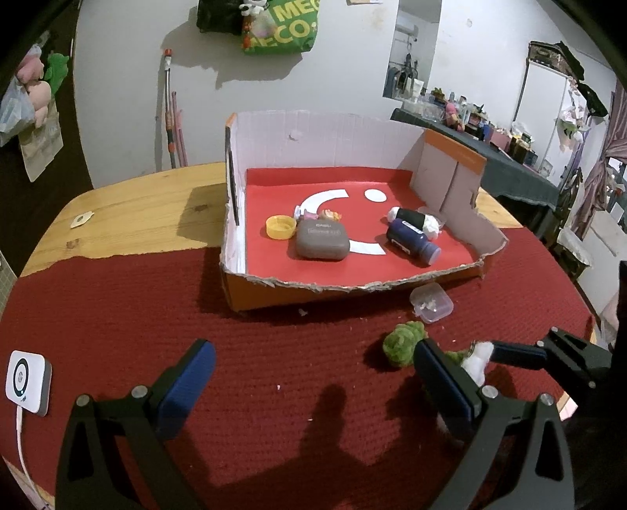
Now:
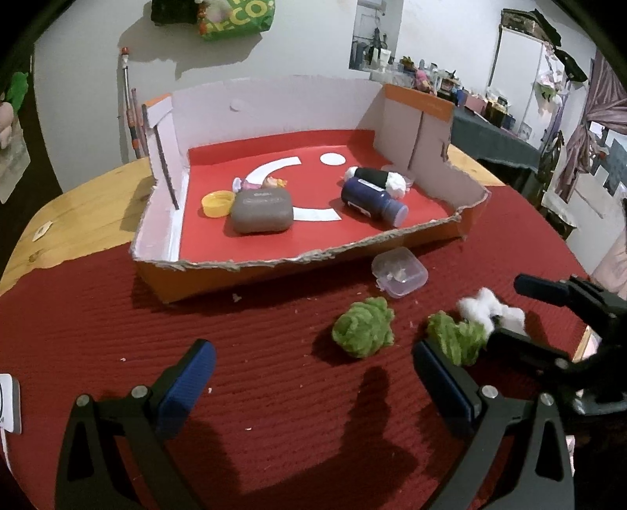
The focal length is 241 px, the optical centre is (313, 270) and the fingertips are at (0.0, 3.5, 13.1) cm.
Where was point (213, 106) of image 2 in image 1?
[273, 132]
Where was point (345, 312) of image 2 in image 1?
[392, 331]
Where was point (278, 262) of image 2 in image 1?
[352, 288]
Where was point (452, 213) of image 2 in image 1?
[477, 258]
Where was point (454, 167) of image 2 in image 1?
[480, 215]
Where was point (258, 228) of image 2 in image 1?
[320, 255]
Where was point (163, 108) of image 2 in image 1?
[233, 129]
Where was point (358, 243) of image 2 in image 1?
[409, 279]
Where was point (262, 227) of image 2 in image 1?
[324, 255]
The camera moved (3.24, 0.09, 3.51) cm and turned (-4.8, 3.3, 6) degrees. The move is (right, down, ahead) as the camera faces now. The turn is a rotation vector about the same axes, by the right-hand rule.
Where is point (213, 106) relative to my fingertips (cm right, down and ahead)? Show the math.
In image 1: (273, 132)
Lens distortion: too large to triangulate
Estimated depth ≈ 21.4 cm
Right of the camera ≈ -11.7 cm
Down from the camera ≈ -19.0 cm
Offset = (right, down, depth) − fingertips = (-11.7, -19.0, 21.4) − (0.0, 3.5, 13.1) = (-11.7, -22.5, 8.3) cm
Is that point where the fingertips would close? no
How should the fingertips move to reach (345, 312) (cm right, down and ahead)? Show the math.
In image 1: (392, 331)
Lens distortion: too large to triangulate
Estimated depth ≈ 12.9 cm
Right of the camera = (x − centre x) × depth ÷ focal length = (345 − 313) × 12.9 ÷ 241 = 1.7 cm
Down from the camera = (y − centre y) × depth ÷ focal length = (312 − 270) × 12.9 ÷ 241 = 2.2 cm
Offset = (right, down, depth) − fingertips = (1.7, 2.2, 12.9) − (0.0, 3.5, 13.1) = (1.7, -1.3, -0.2) cm
Is that point where the fingertips would close? maybe
